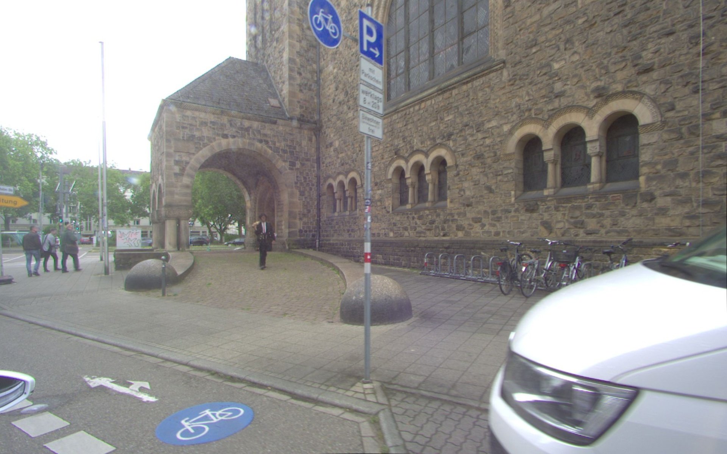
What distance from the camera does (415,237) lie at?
1324 centimetres

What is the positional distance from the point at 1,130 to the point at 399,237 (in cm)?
7163

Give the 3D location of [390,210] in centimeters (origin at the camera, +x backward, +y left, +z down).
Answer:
(-1447, -103, -87)

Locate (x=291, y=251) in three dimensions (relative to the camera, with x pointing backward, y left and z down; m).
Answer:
(-18.17, 3.54, 0.82)

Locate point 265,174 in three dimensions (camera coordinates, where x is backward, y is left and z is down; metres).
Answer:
(-20.19, 5.33, -3.10)

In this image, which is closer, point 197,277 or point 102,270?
point 197,277

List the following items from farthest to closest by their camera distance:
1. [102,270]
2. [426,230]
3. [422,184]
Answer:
[102,270]
[422,184]
[426,230]

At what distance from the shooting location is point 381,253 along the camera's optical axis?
14724 mm

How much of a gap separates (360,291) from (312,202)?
44.0 feet

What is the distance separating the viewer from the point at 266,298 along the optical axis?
850 centimetres

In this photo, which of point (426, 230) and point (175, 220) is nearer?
point (426, 230)

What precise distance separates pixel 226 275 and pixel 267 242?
217cm

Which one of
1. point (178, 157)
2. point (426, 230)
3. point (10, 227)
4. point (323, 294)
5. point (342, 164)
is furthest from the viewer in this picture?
point (10, 227)

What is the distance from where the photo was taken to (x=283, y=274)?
11794 millimetres

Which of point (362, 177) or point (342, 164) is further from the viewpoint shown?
point (342, 164)

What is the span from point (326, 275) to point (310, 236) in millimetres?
7701

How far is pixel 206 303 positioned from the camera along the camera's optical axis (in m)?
8.04

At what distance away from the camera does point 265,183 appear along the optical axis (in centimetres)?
2140

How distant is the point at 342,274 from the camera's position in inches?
426

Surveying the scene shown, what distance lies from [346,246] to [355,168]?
134 inches

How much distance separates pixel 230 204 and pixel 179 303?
69.3 metres

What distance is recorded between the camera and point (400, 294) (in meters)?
6.27

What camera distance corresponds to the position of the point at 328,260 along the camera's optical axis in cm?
1370
